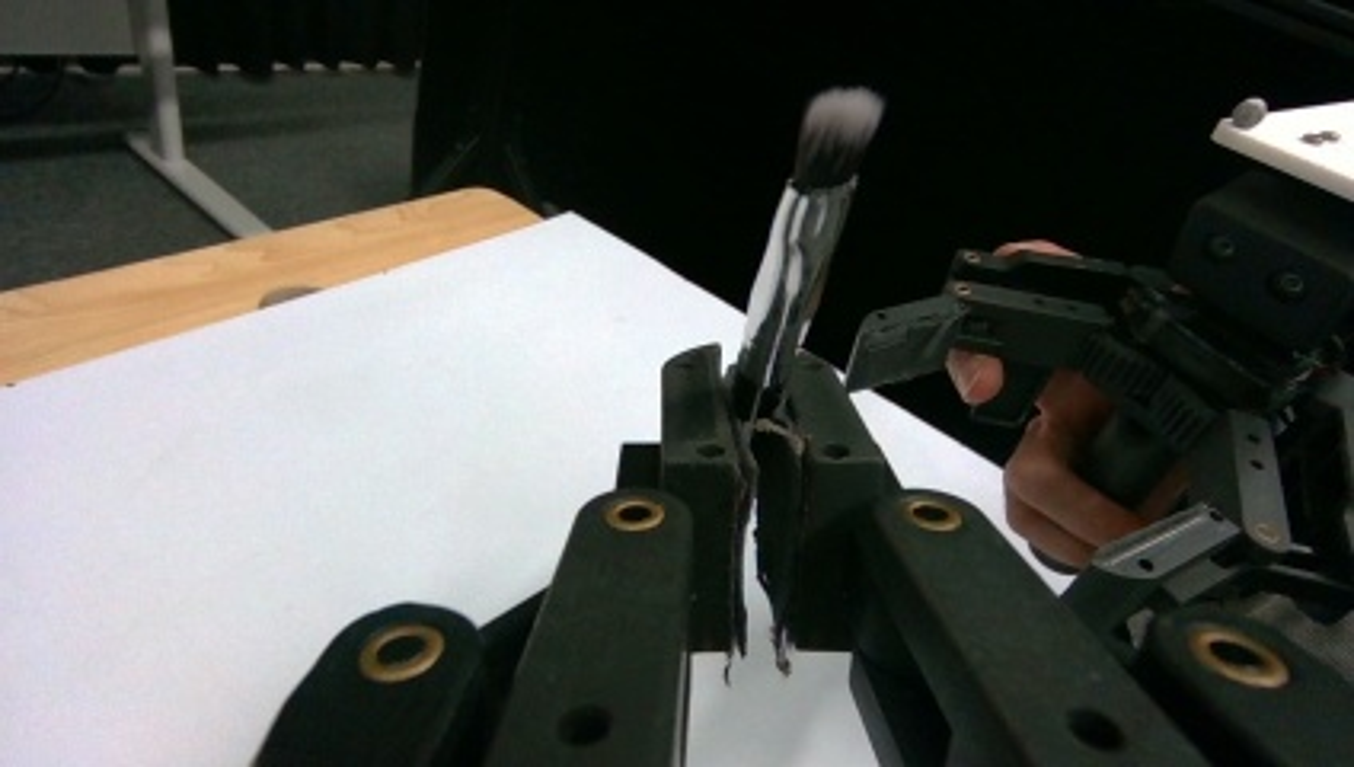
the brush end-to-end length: 40 mm
